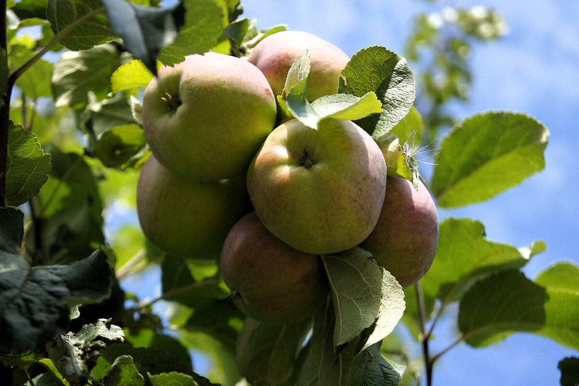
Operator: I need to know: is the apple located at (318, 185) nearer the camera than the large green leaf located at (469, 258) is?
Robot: Yes.
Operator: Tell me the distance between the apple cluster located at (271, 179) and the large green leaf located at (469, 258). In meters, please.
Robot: 0.18 metres.
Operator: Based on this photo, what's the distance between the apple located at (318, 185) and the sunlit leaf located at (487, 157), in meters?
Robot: 0.19 metres.
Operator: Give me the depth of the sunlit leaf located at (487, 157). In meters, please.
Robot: 0.49 metres.
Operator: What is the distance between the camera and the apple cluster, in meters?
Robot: 0.34 metres.
